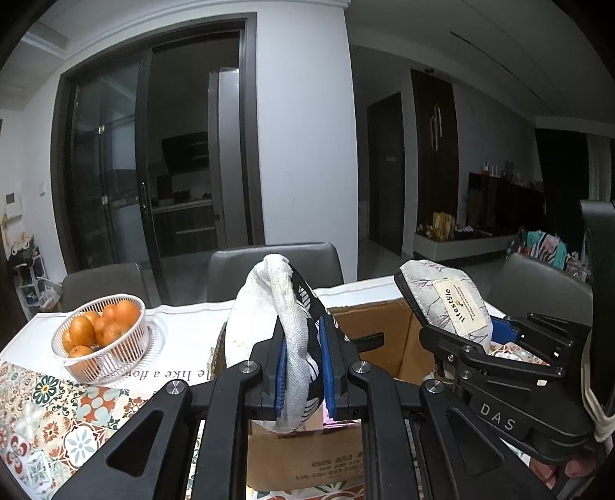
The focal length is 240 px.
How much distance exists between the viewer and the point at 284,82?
45.08 inches

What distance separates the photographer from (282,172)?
4.276 ft

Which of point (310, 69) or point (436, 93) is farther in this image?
point (436, 93)

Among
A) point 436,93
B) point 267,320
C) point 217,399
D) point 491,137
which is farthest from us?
point 491,137

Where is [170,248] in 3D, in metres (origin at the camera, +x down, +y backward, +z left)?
(-0.045, -2.997, 1.943)

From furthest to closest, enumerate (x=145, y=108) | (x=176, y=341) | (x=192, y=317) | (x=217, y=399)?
(x=145, y=108) > (x=192, y=317) > (x=176, y=341) > (x=217, y=399)

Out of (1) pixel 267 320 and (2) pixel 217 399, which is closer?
(2) pixel 217 399

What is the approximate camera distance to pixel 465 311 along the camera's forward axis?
0.449 ft

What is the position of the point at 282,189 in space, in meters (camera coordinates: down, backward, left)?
(-0.344, -1.331, 0.143)

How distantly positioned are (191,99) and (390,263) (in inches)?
137.72

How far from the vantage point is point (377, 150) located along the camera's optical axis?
123.45 inches

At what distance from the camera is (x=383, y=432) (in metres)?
0.048

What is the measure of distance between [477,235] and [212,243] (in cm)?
340.3

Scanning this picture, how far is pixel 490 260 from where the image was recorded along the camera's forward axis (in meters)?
2.474

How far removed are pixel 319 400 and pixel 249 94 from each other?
145.8 centimetres

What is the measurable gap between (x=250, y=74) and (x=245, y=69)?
5.0 centimetres

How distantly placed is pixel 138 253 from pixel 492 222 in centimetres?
387.5

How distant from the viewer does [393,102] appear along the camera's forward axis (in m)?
2.458

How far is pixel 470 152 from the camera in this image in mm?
2359

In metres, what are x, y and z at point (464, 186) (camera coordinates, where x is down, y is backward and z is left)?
(-0.822, -2.466, -1.966)

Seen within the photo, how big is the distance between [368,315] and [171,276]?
271.2 cm

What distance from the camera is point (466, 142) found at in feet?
7.583

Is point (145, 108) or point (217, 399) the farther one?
point (145, 108)
